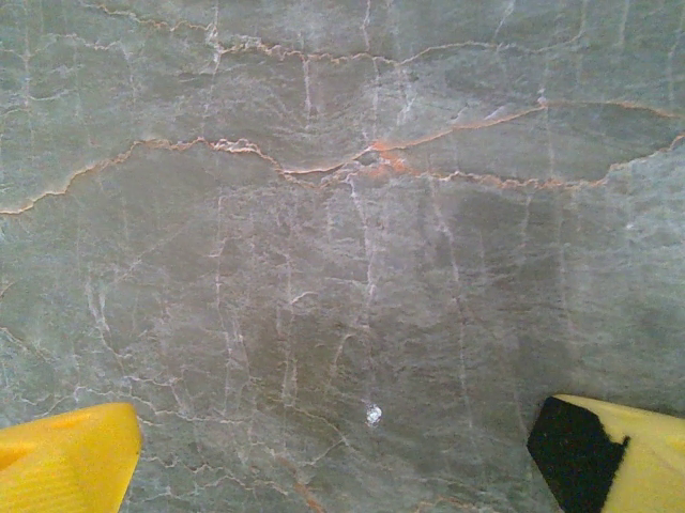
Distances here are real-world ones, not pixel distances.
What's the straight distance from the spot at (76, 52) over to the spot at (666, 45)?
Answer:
15.8 centimeters.
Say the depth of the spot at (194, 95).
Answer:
11.8 centimeters.
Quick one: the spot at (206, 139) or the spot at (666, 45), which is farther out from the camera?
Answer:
The spot at (206, 139).
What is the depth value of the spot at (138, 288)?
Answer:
12.7 centimeters.
